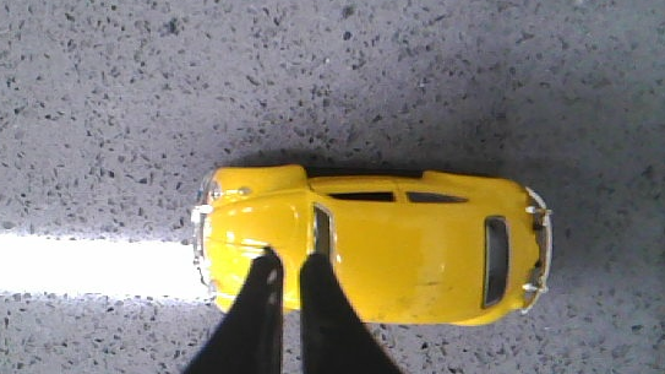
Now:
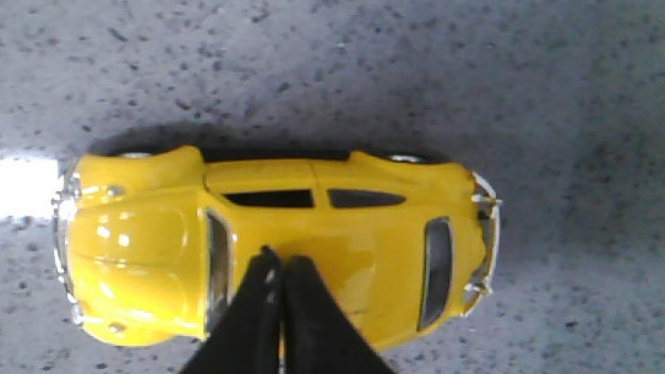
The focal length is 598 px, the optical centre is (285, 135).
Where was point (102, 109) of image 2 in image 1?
[239, 136]
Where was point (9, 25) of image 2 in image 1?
[175, 74]
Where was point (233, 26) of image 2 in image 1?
[337, 72]
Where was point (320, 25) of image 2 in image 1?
[405, 70]
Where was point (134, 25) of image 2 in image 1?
[264, 73]
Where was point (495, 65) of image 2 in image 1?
[549, 100]
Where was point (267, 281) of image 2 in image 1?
on the gripper
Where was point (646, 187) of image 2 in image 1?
out of view
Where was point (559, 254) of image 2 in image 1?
[619, 262]
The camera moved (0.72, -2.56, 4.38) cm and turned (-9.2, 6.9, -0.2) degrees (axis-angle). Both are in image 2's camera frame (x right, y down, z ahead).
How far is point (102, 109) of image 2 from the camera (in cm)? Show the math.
In image 1: (239, 136)
Lens distortion: small
Without the rotation = (239, 136) rotated by (9.2, -6.9, 0.2) degrees = (164, 38)
Parallax in y = 38 − 109 = -71 px
Pixels from centre = 38 − 135 = -97 px
Depth = (focal length × move down − pixels from centre × move ahead) / parallax = (598 × (-2.56) − (-97) × 4.38) / (-71) = (-1530.88 − (-424.86)) / (-71) = -1106.02 / (-71) = 15.6 cm
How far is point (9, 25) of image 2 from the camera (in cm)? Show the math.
In image 1: (175, 74)
Lens distortion: small
Without the rotation = (175, 74) rotated by (9.2, -6.9, 0.2) degrees = (94, -30)
Parallax in x = 94 − 9 = 85 px
Pixels from centre = 94 − 285 = -191 px
Depth = (focal length × move right − pixels from centre × move ahead) / parallax = (598 × 0.72 − (-191) × 4.38) / 85 = (430.56 − (-836.58)) / 85 = 1267.14 / 85 = 14.9 cm
